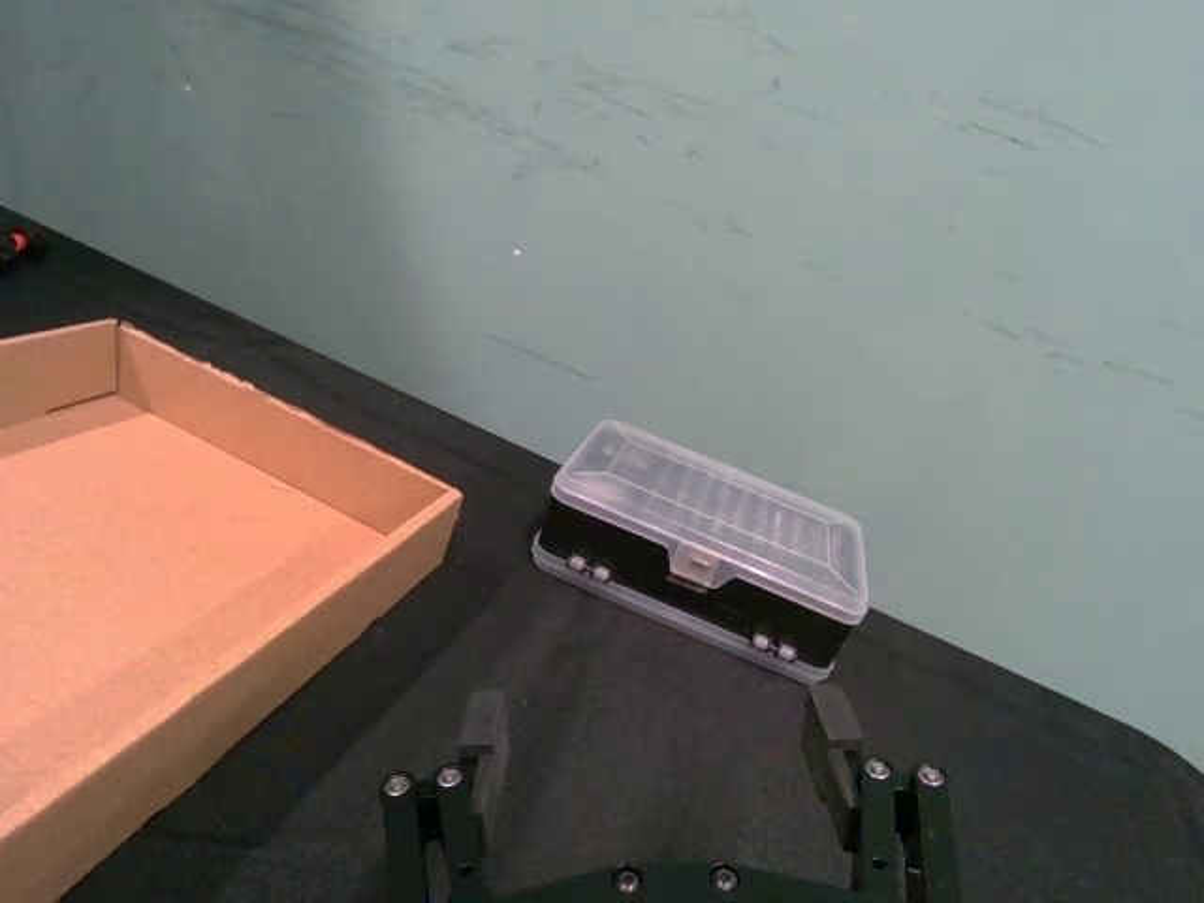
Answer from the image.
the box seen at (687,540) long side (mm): 152
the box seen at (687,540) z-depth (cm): 34
